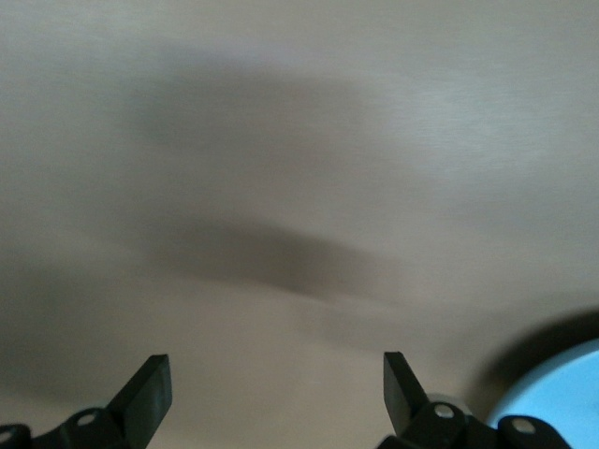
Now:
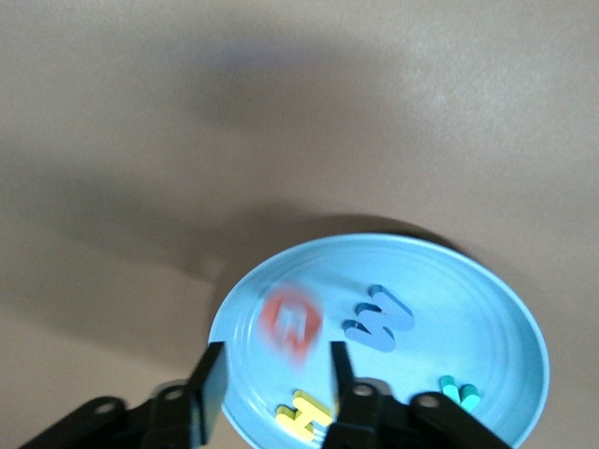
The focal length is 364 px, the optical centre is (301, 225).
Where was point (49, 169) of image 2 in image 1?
[310, 270]
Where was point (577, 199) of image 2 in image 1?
out of view
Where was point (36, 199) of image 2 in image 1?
[287, 299]
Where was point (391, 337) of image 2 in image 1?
out of view
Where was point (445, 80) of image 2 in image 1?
out of view
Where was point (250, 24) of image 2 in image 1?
[563, 136]
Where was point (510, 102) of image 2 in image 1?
out of view
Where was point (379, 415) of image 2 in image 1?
on the gripper
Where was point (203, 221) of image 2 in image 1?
[472, 314]
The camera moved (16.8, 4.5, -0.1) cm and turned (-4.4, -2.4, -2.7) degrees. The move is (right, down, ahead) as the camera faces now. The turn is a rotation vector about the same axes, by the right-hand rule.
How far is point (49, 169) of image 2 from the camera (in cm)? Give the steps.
Same point in image 1: (310, 270)
Lens distortion: small
With the camera's turn undone = (310, 270) rotated by (4.4, 2.4, 2.7) degrees = (324, 243)
Shift in x = 324 - 49 = 275 px
Pixels from centre = 324 - 301 = 23 px
Depth = (focal length * move right - pixels from centre * move ahead) / shift = (364 * 16.8 - 23 * (-0.1)) / 275 = (6115.2 - (-2.3)) / 275 = 6117.5 / 275 = 22.2 cm
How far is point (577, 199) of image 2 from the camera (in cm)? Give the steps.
Same point in image 1: out of view, so can't triangulate
Estimated depth ~ 18.2 cm
